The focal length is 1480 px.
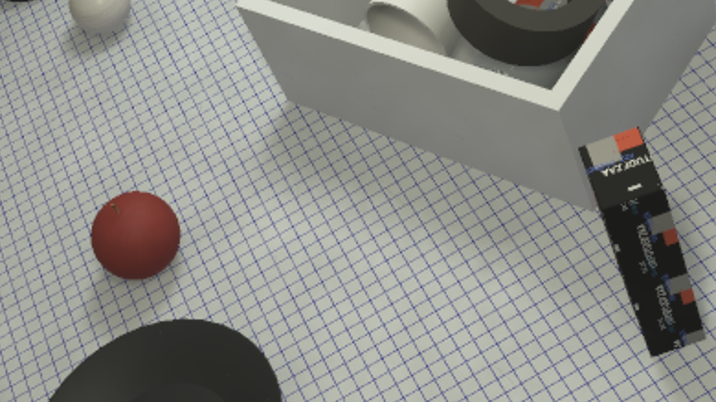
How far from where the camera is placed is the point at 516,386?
1022 millimetres

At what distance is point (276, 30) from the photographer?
45.42 inches

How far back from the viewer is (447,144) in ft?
3.73

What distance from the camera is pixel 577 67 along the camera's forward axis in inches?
39.85

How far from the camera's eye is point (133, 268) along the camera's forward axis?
1.15 meters

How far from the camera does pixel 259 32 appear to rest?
3.853 ft
